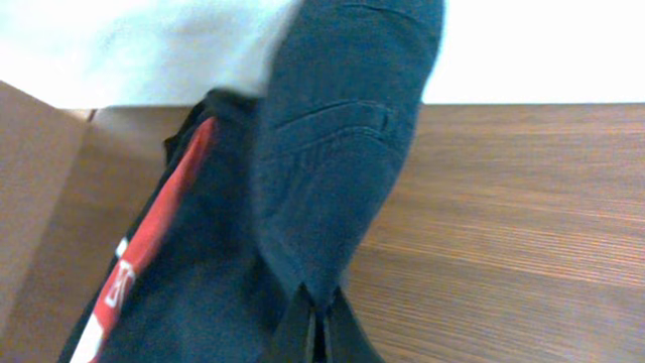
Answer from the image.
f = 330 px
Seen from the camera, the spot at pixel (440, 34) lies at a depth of 23.2 cm.
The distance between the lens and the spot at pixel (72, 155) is 46.8 cm.
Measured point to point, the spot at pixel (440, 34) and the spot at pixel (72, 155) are 51.0 cm apart.
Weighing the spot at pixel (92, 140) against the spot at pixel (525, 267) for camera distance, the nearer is the spot at pixel (525, 267).
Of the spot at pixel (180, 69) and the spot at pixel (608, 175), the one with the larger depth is the spot at pixel (180, 69).
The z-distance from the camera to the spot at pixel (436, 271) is 27.4 cm.
